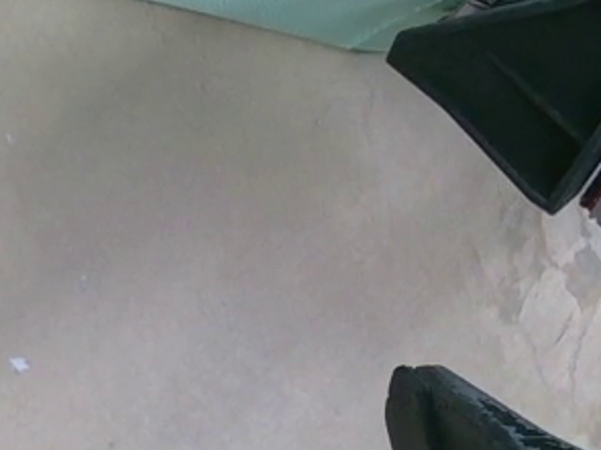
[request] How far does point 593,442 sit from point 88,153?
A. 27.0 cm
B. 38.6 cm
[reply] A
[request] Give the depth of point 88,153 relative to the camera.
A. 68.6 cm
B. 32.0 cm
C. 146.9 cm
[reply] B
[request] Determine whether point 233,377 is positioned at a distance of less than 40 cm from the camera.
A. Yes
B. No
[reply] A
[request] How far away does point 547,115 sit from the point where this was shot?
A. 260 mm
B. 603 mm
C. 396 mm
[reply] A
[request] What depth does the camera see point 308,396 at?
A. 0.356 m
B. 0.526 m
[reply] A
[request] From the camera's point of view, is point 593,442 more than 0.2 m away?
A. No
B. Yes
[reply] B
